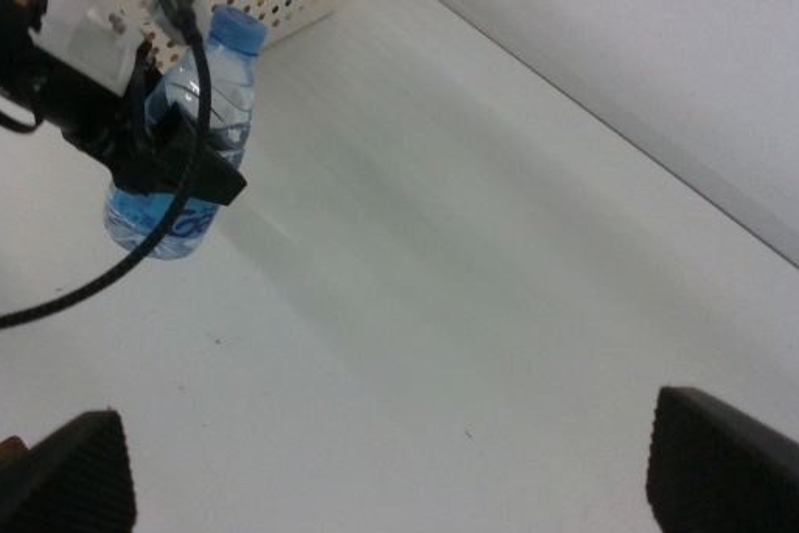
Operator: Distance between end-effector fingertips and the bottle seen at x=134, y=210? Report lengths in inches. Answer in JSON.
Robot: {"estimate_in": 13.6}
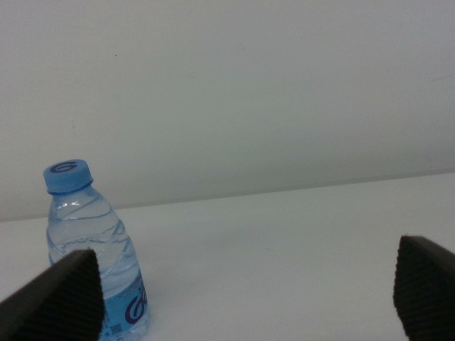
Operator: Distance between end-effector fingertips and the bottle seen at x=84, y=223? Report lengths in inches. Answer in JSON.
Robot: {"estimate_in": 9.3}
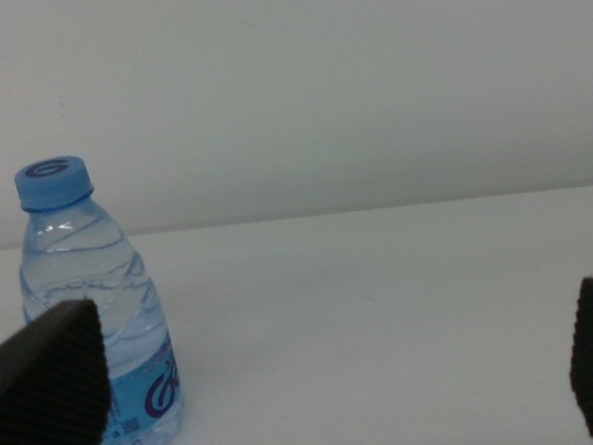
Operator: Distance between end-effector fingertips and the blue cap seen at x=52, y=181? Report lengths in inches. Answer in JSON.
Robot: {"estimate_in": 9.7}
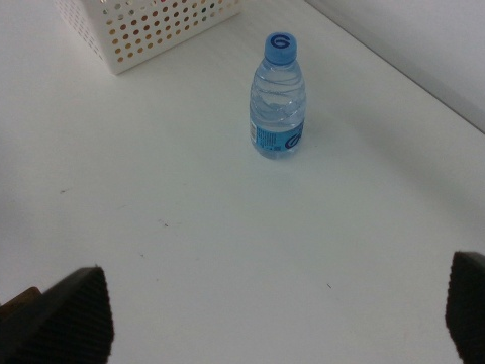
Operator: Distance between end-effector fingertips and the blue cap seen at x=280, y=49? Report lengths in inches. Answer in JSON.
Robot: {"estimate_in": 14.6}
